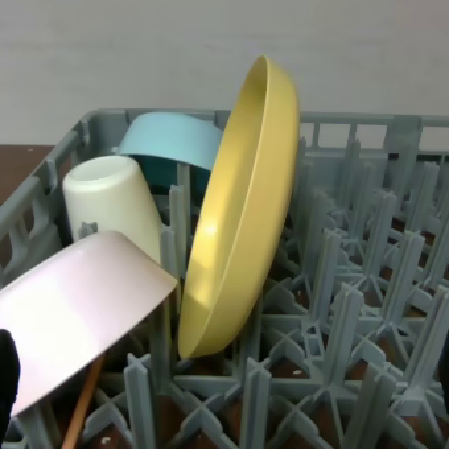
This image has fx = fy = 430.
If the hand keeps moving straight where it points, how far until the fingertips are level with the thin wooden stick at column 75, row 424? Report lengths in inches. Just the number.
3.6
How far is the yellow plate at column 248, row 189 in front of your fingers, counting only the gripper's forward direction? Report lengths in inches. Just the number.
3.8
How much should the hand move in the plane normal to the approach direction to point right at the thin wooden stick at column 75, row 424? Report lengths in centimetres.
8.0 left, then 13.4 down
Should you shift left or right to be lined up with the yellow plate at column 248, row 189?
right
